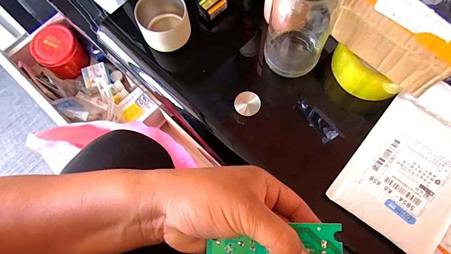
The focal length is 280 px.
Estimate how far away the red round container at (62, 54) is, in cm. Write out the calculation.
Endpoints: (38, 31), (80, 74)
True span ≈ 14.3 cm
Span in the image = √((80 − 38)² + (74 − 31)²) = 60 px
Depth = focal length × true span ÷ span in the image = 280 × 14.3 ÷ 60 = 66.7 cm
